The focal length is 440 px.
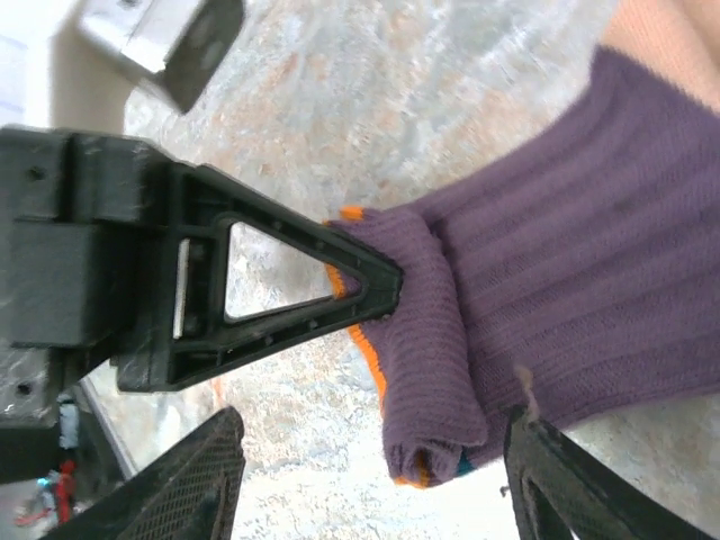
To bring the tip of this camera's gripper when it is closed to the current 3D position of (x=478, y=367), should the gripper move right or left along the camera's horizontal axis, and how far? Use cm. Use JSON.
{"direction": "right", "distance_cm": 3.5}

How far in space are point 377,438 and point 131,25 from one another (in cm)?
15.6

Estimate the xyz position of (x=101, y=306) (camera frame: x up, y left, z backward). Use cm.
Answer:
(-0.8, 6.0, -9.9)

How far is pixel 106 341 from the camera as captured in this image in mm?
115

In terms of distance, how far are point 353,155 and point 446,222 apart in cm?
6.6

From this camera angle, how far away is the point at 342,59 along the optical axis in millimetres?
222

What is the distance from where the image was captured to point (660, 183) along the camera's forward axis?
0.116 m

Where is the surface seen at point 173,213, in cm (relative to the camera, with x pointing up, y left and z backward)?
(1.5, 5.1, -11.7)

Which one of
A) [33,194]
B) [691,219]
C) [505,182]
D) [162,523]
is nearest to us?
[162,523]

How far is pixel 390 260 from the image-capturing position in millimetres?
152

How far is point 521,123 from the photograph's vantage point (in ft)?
0.491

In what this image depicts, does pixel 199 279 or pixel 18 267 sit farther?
pixel 199 279

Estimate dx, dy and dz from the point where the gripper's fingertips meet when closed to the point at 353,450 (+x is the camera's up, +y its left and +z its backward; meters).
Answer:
(-0.037, 0.006, -0.080)

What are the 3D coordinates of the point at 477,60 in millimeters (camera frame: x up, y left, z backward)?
(80, -43, -167)

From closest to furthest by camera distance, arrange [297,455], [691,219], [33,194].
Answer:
[33,194]
[691,219]
[297,455]

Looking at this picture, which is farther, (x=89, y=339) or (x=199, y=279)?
(x=199, y=279)

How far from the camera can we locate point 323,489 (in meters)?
0.182

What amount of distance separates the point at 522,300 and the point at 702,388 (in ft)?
0.161

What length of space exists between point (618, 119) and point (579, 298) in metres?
0.053

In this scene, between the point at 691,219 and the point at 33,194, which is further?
the point at 691,219

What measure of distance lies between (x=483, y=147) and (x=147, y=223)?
114 millimetres

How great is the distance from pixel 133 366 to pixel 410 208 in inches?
4.19

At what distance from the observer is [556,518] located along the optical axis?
79 mm

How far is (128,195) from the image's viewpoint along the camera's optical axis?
10.0 centimetres

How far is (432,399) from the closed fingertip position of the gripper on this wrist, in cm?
3.8

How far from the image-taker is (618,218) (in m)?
0.122

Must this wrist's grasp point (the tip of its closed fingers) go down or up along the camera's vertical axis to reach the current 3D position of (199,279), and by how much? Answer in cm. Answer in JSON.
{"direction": "up", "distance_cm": 3.2}
